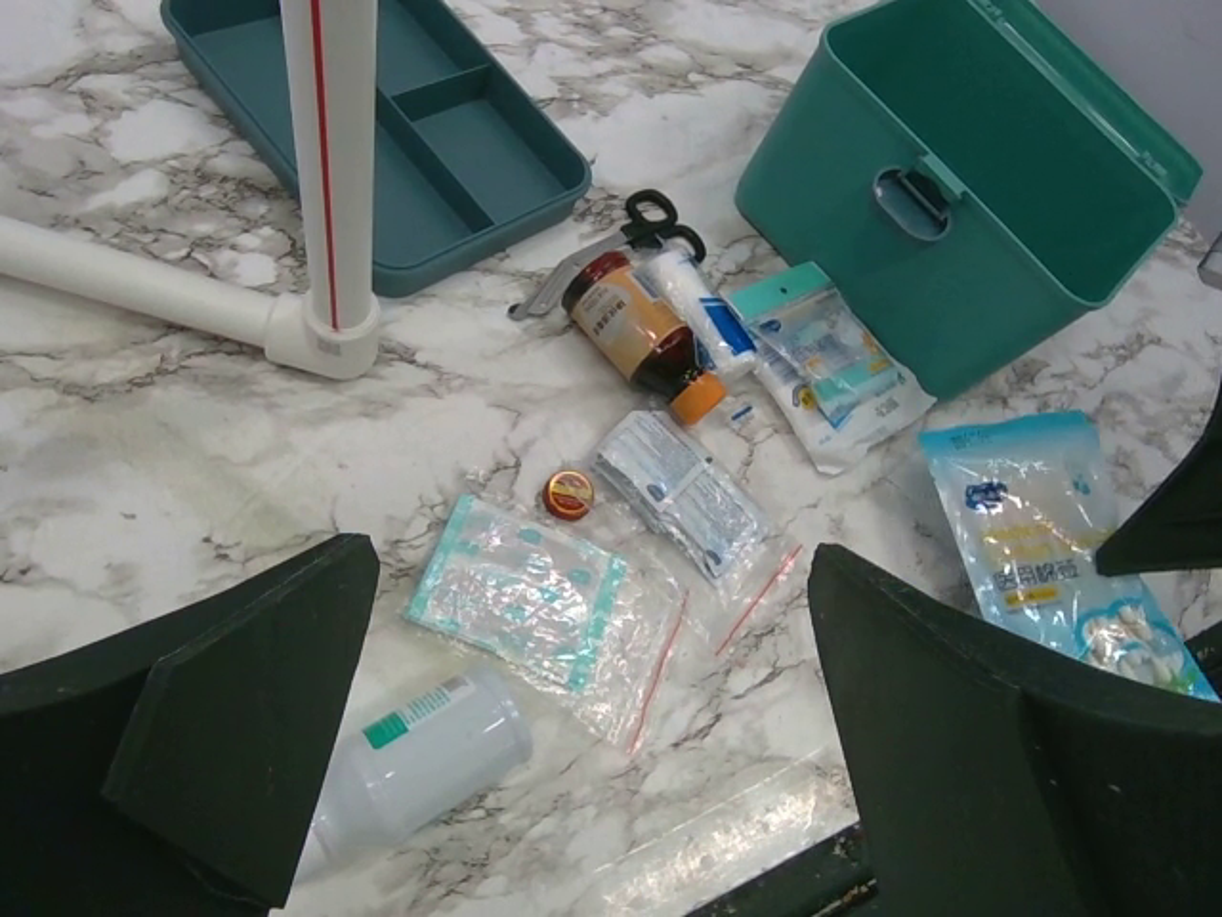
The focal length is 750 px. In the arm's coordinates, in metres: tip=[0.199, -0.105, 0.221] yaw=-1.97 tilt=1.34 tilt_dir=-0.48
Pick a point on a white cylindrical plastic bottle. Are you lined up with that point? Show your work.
White cylindrical plastic bottle: at (411, 755)
Going straight down, the gripper lands at: (466, 696)
Offset right in the picture ~ -0.019 m
Offset up in the picture ~ -0.023 m
Picture right, in the arm's axes = (cos(yaw), sin(yaw)) = (cos(-1.97), sin(-1.97)) = (-0.389, -0.921)
Picture up, in the arm's axes = (-sin(yaw), cos(yaw)) = (0.921, -0.389)
Move = offset right * picture right + offset up * picture up = -0.019 * (-0.389, -0.921) + (-0.023) * (0.921, -0.389) = (-0.014, 0.026) m
Target = tip + move = (0.199, -0.105) + (-0.014, 0.026) = (0.185, -0.079) m
Distance to move = sqrt((-0.014)**2 + 0.026**2) = 0.030 m
Lined up (within 0.02 m)? 0.030 >= 0.02, so no
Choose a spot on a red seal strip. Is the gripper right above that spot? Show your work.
Red seal strip: at (659, 667)
Going straight down, the gripper lands at: (466, 696)
Offset right in the picture ~ 0.097 m
Offset up in the picture ~ 0.025 m
Picture right, in the arm's axes = (cos(yaw), sin(yaw)) = (cos(-1.97), sin(-1.97)) = (-0.389, -0.921)
Picture up, in the arm's axes = (-sin(yaw), cos(yaw)) = (0.921, -0.389)
Move = offset right * picture right + offset up * picture up = 0.097 * (-0.389, -0.921) + 0.025 * (0.921, -0.389) = (-0.015, -0.099) m
Target = tip + move = (0.199, -0.105) + (-0.015, -0.099) = (0.184, -0.204) m
Distance to move = sqrt((-0.015)**2 + (-0.099)**2) = 0.100 m
Lined up (within 0.02 m)? 0.100 >= 0.02, so no
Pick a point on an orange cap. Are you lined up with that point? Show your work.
Orange cap: at (697, 398)
Going straight down, the gripper lands at: (466, 696)
Offset right in the picture ~ 0.109 m
Offset up in the picture ~ 0.160 m
Picture right, in the arm's axes = (cos(yaw), sin(yaw)) = (cos(-1.97), sin(-1.97)) = (-0.389, -0.921)
Picture up, in the arm's axes = (-sin(yaw), cos(yaw)) = (0.921, -0.389)
Move = offset right * picture right + offset up * picture up = 0.109 * (-0.389, -0.921) + 0.160 * (0.921, -0.389) = (0.105, -0.163) m
Target = tip + move = (0.199, -0.105) + (0.105, -0.163) = (0.304, -0.268) m
Distance to move = sqrt(0.105**2 + (-0.163)**2) = 0.194 m
Lined up (within 0.02 m)? 0.194 >= 0.02, so no
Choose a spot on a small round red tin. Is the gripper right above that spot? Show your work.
Small round red tin: at (568, 493)
Going straight down, the gripper lands at: (466, 696)
Offset right in the picture ~ 0.046 m
Offset up in the picture ~ 0.106 m
Picture right, in the arm's axes = (cos(yaw), sin(yaw)) = (cos(-1.97), sin(-1.97)) = (-0.389, -0.921)
Picture up, in the arm's axes = (-sin(yaw), cos(yaw)) = (0.921, -0.389)
Move = offset right * picture right + offset up * picture up = 0.046 * (-0.389, -0.921) + 0.106 * (0.921, -0.389) = (0.080, -0.084) m
Target = tip + move = (0.199, -0.105) + (0.080, -0.084) = (0.279, -0.189) m
Distance to move = sqrt(0.080**2 + (-0.084)**2) = 0.116 m
Lined up (within 0.02 m)? 0.116 >= 0.02, so no
